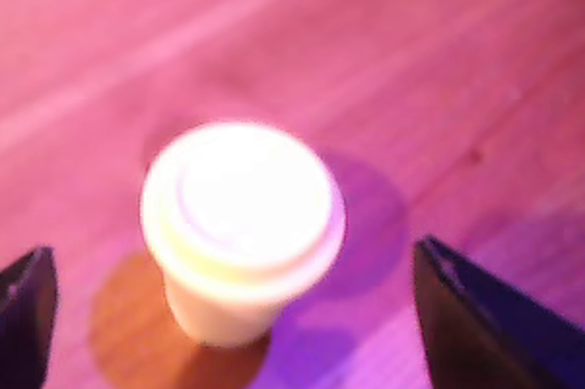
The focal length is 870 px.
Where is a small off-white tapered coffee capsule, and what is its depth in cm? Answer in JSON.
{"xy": [240, 226], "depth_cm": 15.4}
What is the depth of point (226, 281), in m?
0.151
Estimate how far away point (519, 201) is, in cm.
21.3
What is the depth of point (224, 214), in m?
0.155
